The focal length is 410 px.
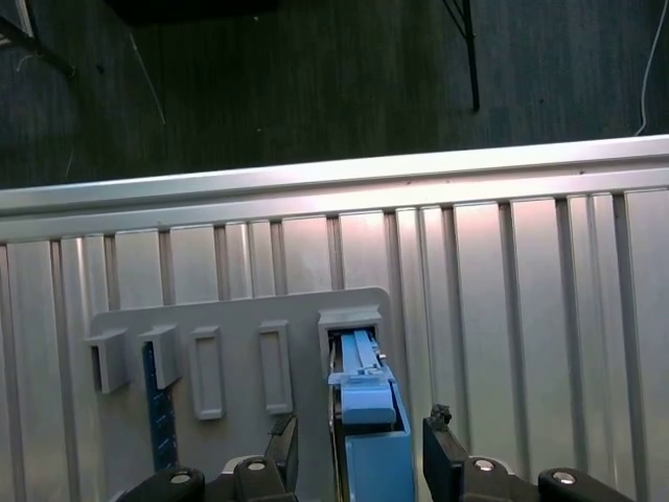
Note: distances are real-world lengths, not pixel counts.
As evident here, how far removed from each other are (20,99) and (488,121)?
4.227ft

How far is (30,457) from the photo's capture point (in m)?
0.289

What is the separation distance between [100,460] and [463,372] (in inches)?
10.26

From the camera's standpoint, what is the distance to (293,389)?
0.278 m

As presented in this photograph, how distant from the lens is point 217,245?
291 mm

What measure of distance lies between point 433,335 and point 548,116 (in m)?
1.071

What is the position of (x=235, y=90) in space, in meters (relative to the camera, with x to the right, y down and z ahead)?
(-0.267, -0.446, 1.112)

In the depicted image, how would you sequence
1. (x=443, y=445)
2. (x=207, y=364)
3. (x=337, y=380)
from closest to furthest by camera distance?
(x=443, y=445) < (x=337, y=380) < (x=207, y=364)

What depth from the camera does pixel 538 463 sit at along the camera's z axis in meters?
0.285

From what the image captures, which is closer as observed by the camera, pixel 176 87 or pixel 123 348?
pixel 123 348

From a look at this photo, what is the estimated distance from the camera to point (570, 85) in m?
1.123

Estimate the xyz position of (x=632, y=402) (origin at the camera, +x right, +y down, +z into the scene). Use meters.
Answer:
(0.207, 0.102, 0.284)

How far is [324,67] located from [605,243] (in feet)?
3.249

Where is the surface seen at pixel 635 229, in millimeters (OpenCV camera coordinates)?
(209, -18, 284)

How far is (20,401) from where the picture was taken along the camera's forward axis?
289mm

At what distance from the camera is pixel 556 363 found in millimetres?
285

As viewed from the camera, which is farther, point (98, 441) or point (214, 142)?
point (214, 142)

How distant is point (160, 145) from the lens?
43.89 inches

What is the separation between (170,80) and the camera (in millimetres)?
1116

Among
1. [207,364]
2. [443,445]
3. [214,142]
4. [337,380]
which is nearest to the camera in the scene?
[443,445]

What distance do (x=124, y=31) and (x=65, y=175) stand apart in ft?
1.393

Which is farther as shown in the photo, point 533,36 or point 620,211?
point 533,36

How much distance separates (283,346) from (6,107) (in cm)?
131.3
